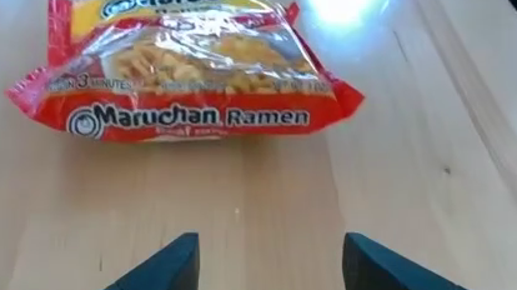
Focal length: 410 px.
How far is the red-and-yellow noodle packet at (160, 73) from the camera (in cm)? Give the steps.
Physical size ≈ 13.6 cm
Edge pixels: (27, 75), (326, 71)
Size in pixels = √((326 − 27)² + (75 − 71)²) = 299 px
Depth = focal length × physical size ÷ size in pixels = 410 × 13.6 ÷ 299 = 18.6 cm
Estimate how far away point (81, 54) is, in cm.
18.2
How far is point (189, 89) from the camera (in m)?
0.17
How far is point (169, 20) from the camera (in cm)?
19.5
